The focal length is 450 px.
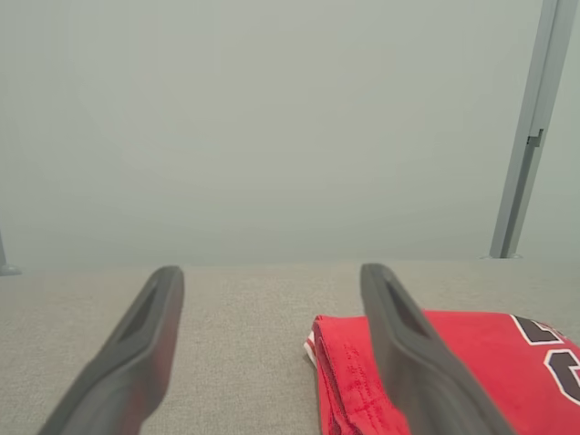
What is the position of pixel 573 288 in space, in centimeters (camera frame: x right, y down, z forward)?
(32.1, 8.1, 50.4)

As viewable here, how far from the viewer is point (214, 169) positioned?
803mm

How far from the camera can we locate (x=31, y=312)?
1.354ft

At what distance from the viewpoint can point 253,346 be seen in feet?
1.200

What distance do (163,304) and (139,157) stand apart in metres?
0.742

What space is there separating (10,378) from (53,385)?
1.45 inches

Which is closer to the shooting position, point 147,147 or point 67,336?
point 67,336

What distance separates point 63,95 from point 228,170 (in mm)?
294

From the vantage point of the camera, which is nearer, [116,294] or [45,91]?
[116,294]

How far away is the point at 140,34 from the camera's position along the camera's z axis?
2.354 feet

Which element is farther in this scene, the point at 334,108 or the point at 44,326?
the point at 334,108

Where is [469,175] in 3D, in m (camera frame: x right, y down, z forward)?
(0.348, -0.081, 0.882)

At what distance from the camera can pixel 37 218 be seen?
2.577 ft

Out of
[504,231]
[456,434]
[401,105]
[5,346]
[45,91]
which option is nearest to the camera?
[456,434]

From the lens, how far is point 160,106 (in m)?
0.756

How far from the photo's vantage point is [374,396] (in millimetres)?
272

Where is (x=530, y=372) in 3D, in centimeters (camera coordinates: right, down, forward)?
(15.5, 10.0, 28.3)

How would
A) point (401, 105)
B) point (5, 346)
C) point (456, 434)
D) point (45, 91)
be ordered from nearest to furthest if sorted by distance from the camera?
point (456, 434)
point (5, 346)
point (45, 91)
point (401, 105)

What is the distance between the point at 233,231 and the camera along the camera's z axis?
33.35 inches

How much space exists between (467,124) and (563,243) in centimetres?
36.8

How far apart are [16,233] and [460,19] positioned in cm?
86.5

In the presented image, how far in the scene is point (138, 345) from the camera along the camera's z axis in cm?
7.4

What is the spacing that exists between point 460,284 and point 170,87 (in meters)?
0.544
